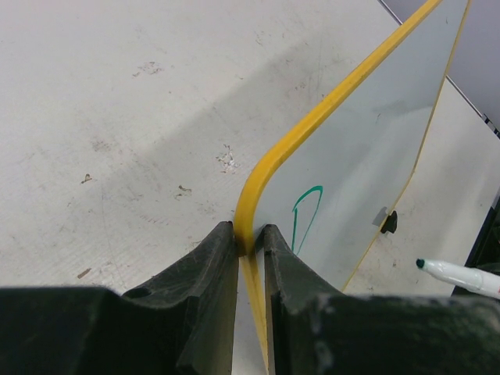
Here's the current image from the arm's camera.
[request] If the green stroke at column 316, row 187 tows the white marker at column 487, row 284 behind it, which way is the pair heading in the image, right or left?
1. left 2. right
[reply] 1.
[request] Splitting the picture with one vertical line so the green stroke at column 316, row 187 and the white marker at column 487, row 284 land on different sides, which side gets the white marker at column 487, row 284: left or right?
1. right 2. left
[reply] 1.
